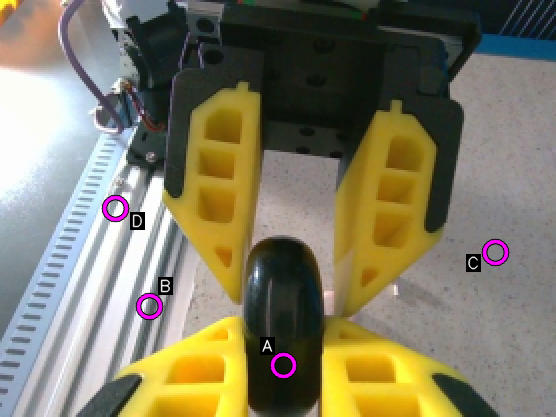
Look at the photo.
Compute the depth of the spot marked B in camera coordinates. 0.35 m.
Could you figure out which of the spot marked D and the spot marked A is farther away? The spot marked D.
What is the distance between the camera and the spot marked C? 0.41 m.
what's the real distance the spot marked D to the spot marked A 0.39 m.
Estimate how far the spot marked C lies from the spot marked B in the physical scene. 0.40 m.
